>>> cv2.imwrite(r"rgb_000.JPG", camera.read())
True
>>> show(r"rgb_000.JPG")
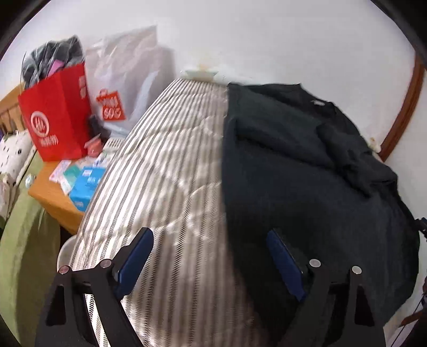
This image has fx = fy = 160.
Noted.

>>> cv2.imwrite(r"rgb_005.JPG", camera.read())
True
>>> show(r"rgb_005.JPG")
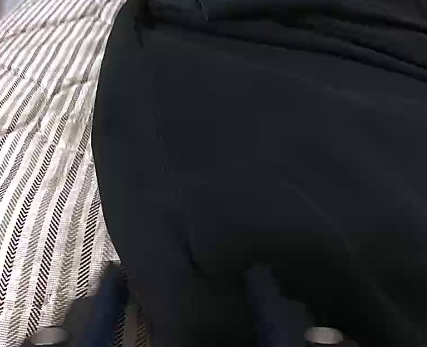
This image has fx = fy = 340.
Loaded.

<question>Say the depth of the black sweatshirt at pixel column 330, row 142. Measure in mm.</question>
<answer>177 millimetres</answer>
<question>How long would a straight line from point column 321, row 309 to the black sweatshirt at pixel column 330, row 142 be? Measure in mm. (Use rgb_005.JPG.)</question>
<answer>91 millimetres</answer>
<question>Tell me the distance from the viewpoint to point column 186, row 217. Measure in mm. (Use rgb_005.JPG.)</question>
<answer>137 millimetres</answer>
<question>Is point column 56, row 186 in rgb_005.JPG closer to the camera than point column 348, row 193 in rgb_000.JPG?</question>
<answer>Yes</answer>
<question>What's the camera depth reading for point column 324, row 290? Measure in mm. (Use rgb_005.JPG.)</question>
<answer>124 millimetres</answer>
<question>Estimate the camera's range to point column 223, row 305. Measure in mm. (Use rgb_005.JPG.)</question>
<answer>117 millimetres</answer>
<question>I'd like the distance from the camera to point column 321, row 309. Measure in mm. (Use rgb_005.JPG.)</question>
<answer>119 millimetres</answer>
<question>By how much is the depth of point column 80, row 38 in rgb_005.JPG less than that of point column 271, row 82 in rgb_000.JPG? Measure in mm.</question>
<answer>159 millimetres</answer>
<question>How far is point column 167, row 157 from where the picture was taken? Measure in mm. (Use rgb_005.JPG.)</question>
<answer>156 millimetres</answer>
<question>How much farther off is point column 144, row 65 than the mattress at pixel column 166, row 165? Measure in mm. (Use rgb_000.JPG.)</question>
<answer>125 millimetres</answer>
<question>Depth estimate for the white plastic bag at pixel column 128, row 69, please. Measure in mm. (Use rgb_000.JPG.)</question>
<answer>284 millimetres</answer>
